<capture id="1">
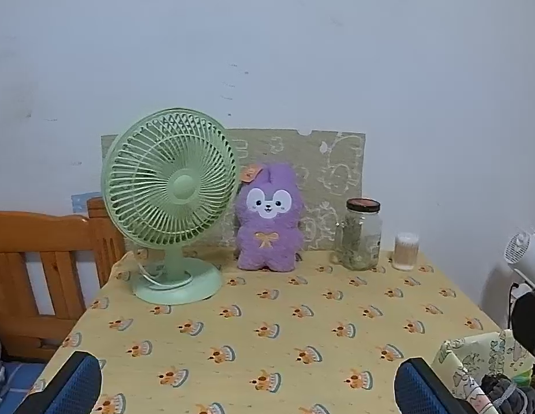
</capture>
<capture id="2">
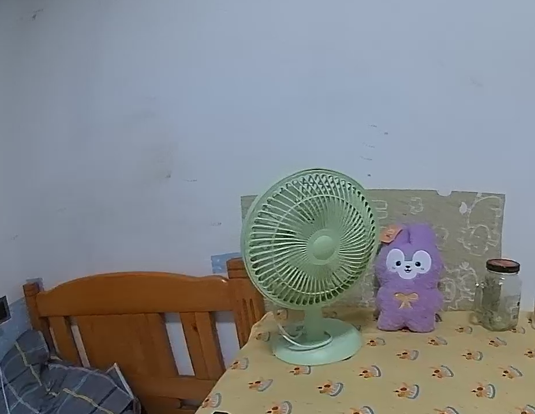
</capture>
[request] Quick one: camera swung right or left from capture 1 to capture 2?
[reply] left
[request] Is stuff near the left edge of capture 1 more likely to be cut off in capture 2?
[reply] no
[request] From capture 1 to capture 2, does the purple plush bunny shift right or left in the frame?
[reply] right
